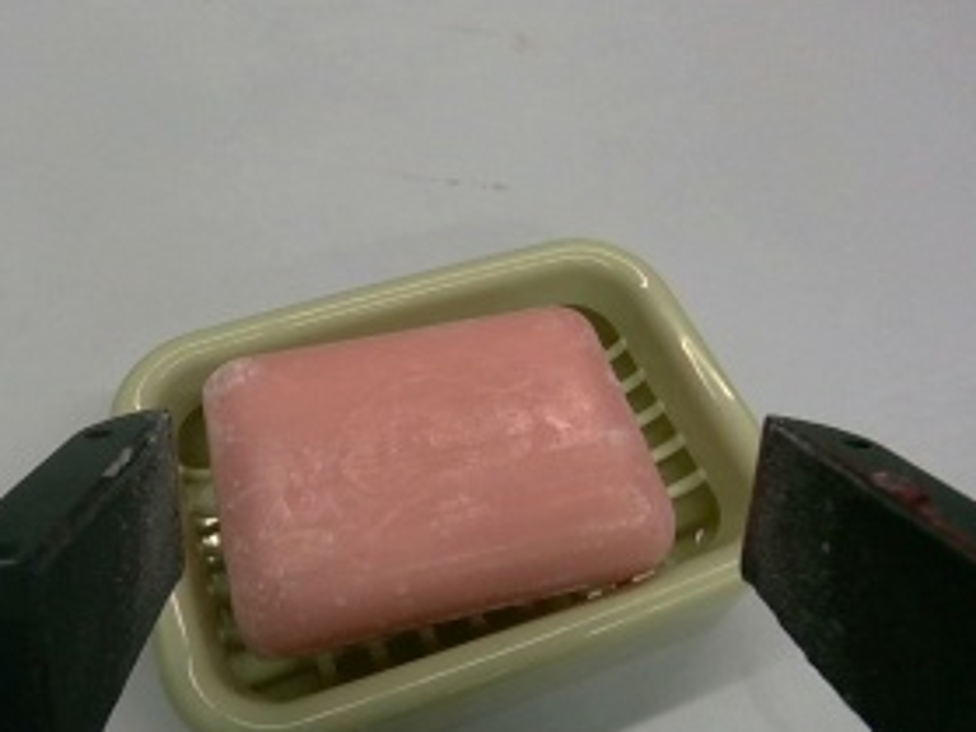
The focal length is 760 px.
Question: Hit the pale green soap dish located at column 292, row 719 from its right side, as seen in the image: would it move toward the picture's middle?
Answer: no

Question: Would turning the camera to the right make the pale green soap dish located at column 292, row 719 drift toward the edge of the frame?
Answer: yes

